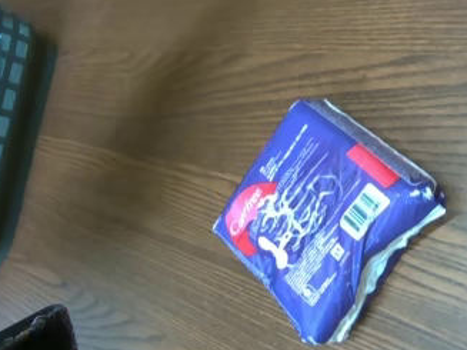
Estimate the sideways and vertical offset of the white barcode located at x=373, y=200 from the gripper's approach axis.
right 2 inches, then down 3 inches
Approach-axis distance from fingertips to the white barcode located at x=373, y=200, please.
7 inches
